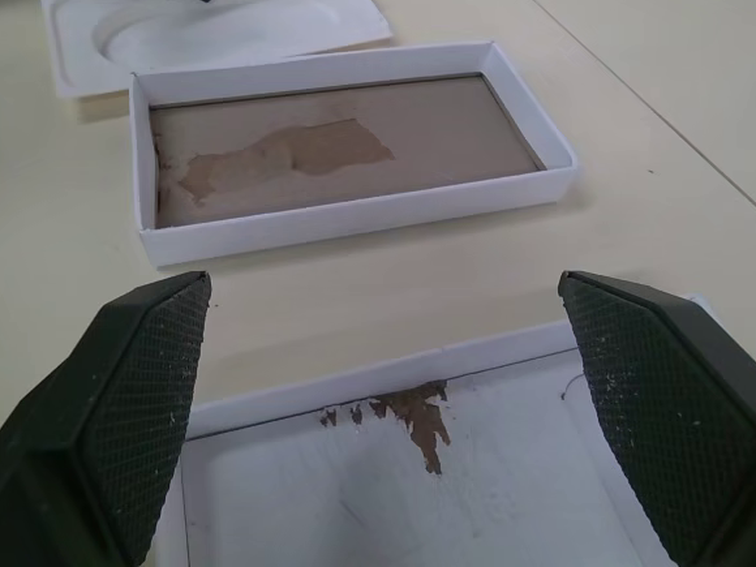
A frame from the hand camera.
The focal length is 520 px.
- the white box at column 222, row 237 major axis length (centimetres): 19
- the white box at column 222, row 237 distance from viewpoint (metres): 0.19
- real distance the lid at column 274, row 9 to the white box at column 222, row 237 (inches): 7
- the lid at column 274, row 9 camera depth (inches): 12
